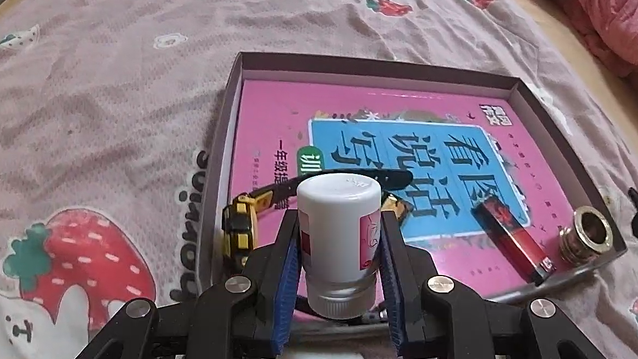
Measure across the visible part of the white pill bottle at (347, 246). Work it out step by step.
Real size ≈ 2.4 cm
Edge pixels: (301, 246), (377, 246)
Apparent size = 377 - 301 = 76 px
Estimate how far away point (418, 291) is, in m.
0.079
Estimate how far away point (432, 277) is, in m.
0.081
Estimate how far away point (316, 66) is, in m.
0.302
